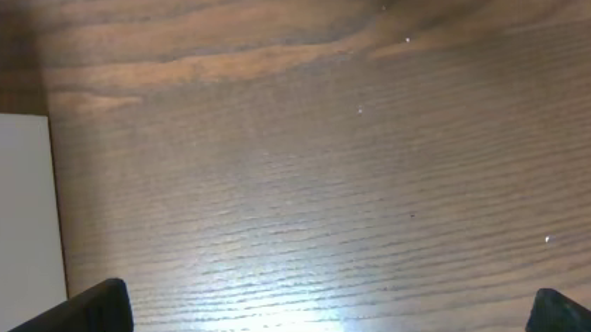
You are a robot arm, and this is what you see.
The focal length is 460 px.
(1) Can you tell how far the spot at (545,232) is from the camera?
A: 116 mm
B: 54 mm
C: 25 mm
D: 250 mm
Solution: D: 250 mm
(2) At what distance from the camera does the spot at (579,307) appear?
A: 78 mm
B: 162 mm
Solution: A: 78 mm
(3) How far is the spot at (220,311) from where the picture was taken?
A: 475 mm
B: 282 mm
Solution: B: 282 mm
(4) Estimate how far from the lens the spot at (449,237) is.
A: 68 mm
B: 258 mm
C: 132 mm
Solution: B: 258 mm
